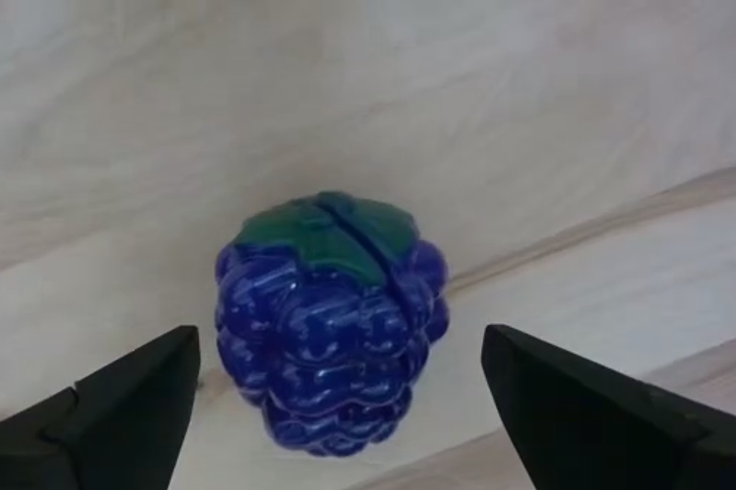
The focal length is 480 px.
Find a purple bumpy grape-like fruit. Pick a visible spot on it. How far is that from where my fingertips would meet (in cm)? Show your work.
Where the fingertips would meet: pixel (346, 350), depth: about 11.0 cm
Purple bumpy grape-like fruit: pixel (332, 309), depth: about 8.1 cm
Ahead = object depth - fingertip depth = 8.1 - 11.0 = -2.9 cm
Right of the fingertips: about -0.5 cm
Down from the fingertips: about -1.2 cm
Straight-line distance = sqrt(ahead^2 + right^2 + down^2) = sqrt((-2.9)^2 + (-0.5)^2 + (-1.2)^2) = 3.2 cm
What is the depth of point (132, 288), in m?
0.125
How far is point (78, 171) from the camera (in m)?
0.119
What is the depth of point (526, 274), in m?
0.128
